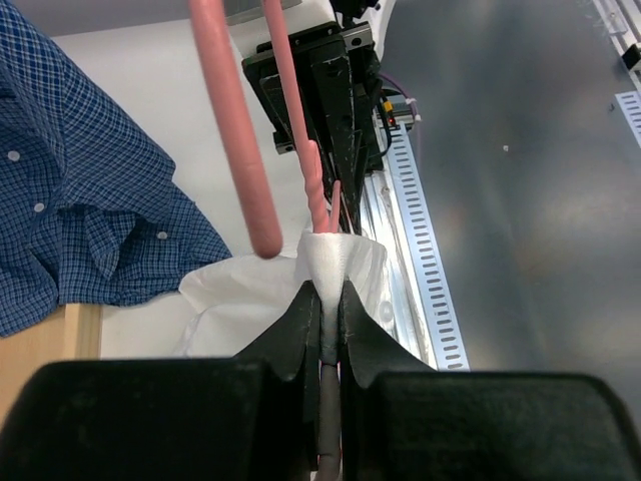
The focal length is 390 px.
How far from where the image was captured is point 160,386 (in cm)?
3.3

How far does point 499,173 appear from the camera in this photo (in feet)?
1.878

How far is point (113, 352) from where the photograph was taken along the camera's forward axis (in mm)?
500

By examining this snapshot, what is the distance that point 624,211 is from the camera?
54.9cm

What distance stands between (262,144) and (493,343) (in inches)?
16.87

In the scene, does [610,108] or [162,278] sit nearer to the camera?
[162,278]

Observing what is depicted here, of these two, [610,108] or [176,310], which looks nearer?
[176,310]

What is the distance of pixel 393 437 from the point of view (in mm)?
30

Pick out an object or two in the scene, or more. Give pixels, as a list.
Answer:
- shirt [340, 256]
- pink hanger [236, 130]

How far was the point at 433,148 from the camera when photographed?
58.8 centimetres

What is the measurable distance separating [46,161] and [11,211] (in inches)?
3.19

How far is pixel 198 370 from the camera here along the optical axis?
0.034 m

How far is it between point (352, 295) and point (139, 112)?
62.3cm

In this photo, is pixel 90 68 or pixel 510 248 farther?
pixel 90 68

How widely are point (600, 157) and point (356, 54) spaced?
0.511 metres

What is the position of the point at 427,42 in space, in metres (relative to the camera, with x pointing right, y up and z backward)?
(0.171, 0.334, -0.654)

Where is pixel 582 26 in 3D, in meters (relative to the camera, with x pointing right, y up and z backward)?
(0.437, 0.365, -0.658)

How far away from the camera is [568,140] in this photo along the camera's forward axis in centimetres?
58.8
